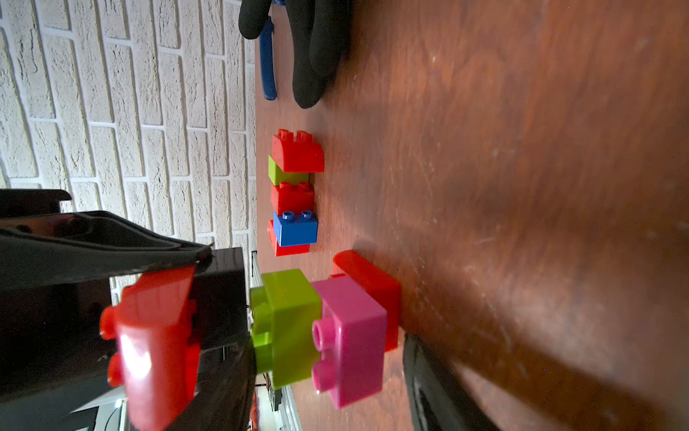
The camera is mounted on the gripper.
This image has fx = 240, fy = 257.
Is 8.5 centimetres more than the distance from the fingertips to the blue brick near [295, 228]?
No.
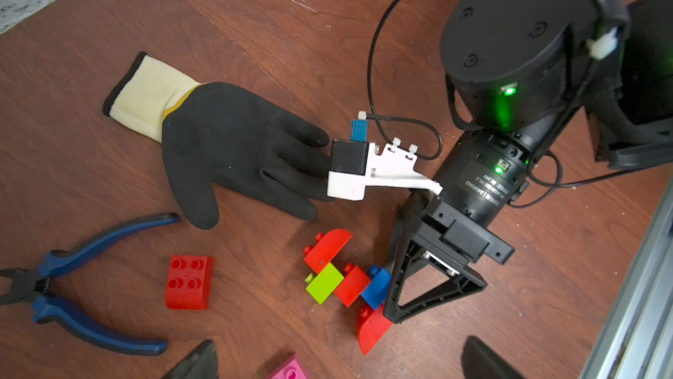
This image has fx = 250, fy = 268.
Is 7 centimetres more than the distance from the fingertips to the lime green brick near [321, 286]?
No.
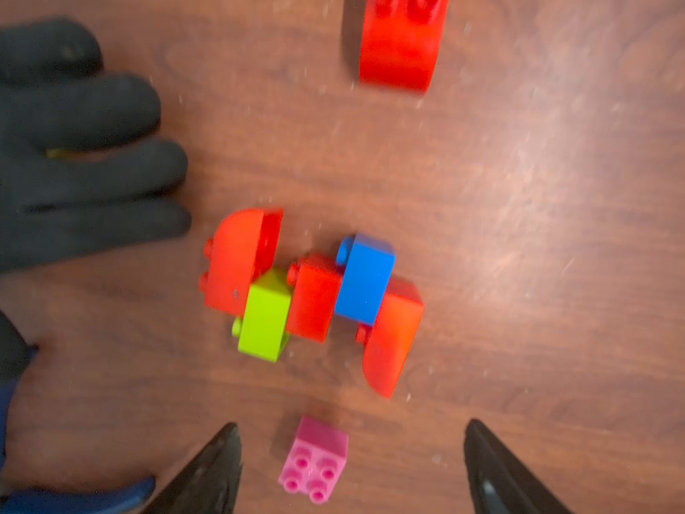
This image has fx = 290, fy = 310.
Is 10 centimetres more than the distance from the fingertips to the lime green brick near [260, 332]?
Yes.
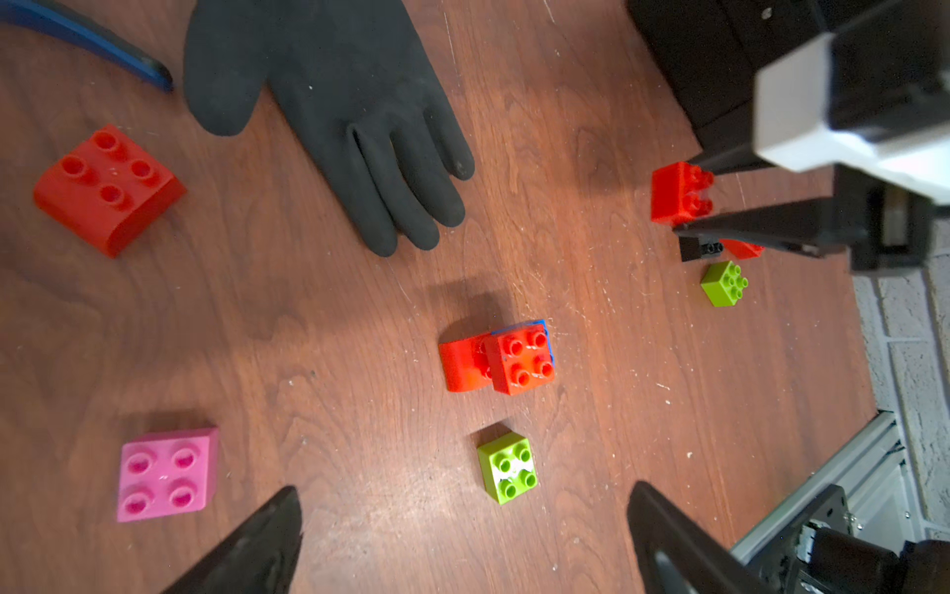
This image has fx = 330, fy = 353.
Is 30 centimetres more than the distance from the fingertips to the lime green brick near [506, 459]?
Yes.
